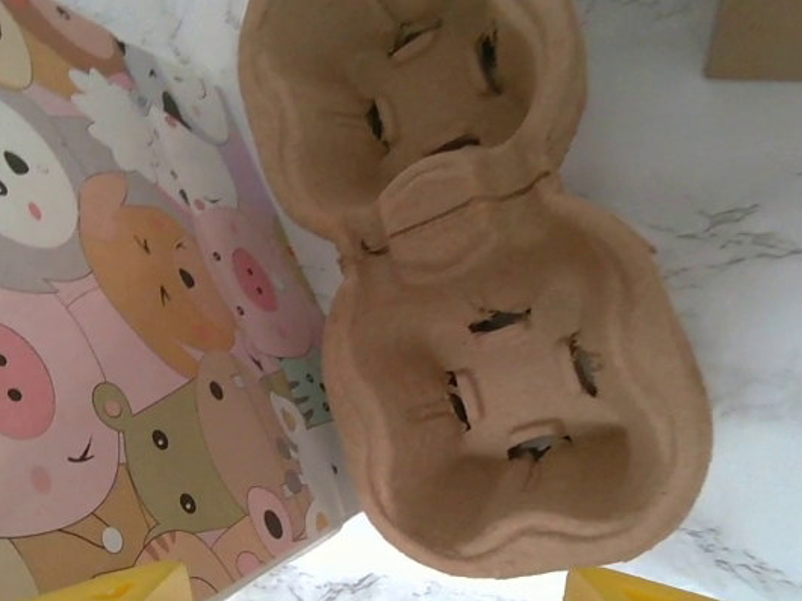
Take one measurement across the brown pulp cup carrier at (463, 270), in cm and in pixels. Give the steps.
True size ~ 8.9 cm
Opposite edges: (333, 308), (624, 224)
Size in pixels = sqrt((624 - 333)**2 + (308 - 224)**2) = 303 px
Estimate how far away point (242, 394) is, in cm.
19.1
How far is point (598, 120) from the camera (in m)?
0.213
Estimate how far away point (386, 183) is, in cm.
21.8
